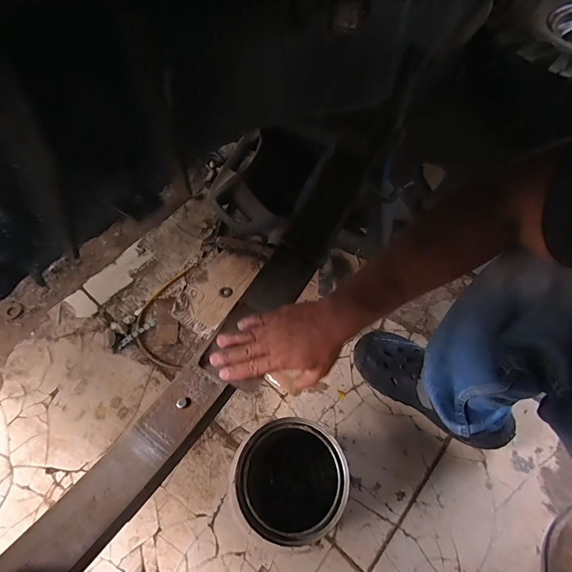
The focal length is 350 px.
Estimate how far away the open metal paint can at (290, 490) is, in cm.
54.7
